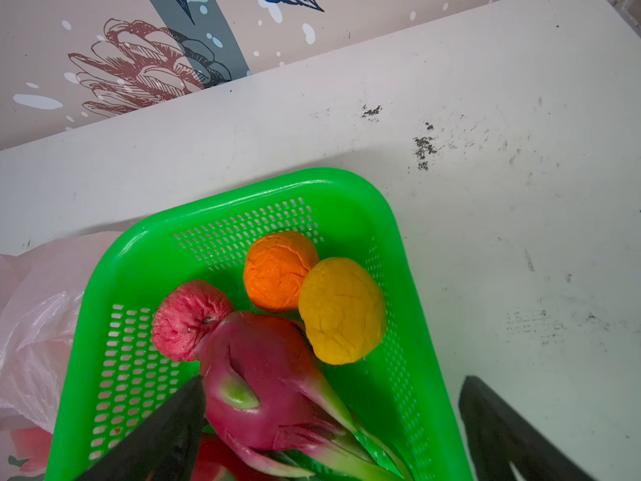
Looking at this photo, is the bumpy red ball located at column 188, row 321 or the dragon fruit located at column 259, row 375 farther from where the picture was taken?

the bumpy red ball

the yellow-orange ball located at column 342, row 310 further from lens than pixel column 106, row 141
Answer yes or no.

no

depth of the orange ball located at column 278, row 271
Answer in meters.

0.231 meters

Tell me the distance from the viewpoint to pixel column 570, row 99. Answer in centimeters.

30.2 centimeters

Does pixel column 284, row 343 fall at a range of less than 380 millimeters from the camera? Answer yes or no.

yes

